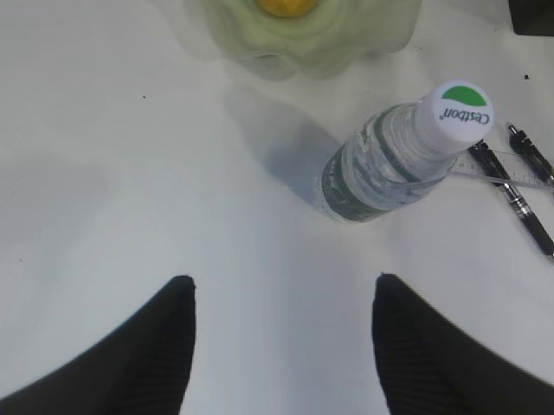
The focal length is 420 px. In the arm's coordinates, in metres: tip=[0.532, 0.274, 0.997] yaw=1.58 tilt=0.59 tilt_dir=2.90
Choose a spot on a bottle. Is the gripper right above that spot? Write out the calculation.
Bottle: at (402, 153)
Spot straight below the gripper: (233, 288)
Offset right in the image ≈ 0.078 m
Offset up in the image ≈ 0.074 m
Image right, in the arm's axes = (cos(yaw), sin(yaw)) = (cos(1.58), sin(1.58)) = (-0.009, 1.000)
Image up, in the arm's axes = (-sin(yaw), cos(yaw)) = (-1.000, -0.009)
Move = offset right × image right + offset up × image up = 0.078 × (-0.009, 1.000) + 0.074 × (-1.000, -0.009) = (-0.075, 0.077) m
Target = tip + move = (0.532, 0.274) + (-0.075, 0.077) = (0.457, 0.351) m
Length of the move = √((-0.075)² + 0.077²) = 0.107 m
Lined up (within 0.02 m)? 0.107 ≥ 0.02, so no
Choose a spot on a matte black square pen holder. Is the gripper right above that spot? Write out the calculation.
Matte black square pen holder: at (531, 15)
Spot straight below the gripper: (233, 288)
Offset right in the image ≈ 0.268 m
Offset up in the image ≈ 0.255 m
Image right, in the arm's axes = (cos(yaw), sin(yaw)) = (cos(1.58), sin(1.58)) = (-0.009, 1.000)
Image up, in the arm's axes = (-sin(yaw), cos(yaw)) = (-1.000, -0.009)
Move = offset right × image right + offset up × image up = 0.268 × (-0.009, 1.000) + 0.255 × (-1.000, -0.009) = (-0.257, 0.266) m
Target = tip + move = (0.532, 0.274) + (-0.257, 0.266) = (0.275, 0.540) m
Length of the move = √((-0.257)² + 0.266²) = 0.370 m
Lined up (within 0.02 m)? 0.370 ≥ 0.02, so no
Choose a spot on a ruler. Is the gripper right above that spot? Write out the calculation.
Ruler: at (466, 168)
Spot straight below the gripper: (233, 288)
Offset right in the image ≈ 0.203 m
Offset up in the image ≈ 0.108 m
Image right, in the arm's axes = (cos(yaw), sin(yaw)) = (cos(1.58), sin(1.58)) = (-0.009, 1.000)
Image up, in the arm's axes = (-sin(yaw), cos(yaw)) = (-1.000, -0.009)
Move = offset right × image right + offset up × image up = 0.203 × (-0.009, 1.000) + 0.108 × (-1.000, -0.009) = (-0.110, 0.202) m
Target = tip + move = (0.532, 0.274) + (-0.110, 0.202) = (0.422, 0.476) m
Length of the move = √((-0.110)² + 0.202²) = 0.230 m
Lined up (within 0.02 m)? 0.230 ≥ 0.02, so no
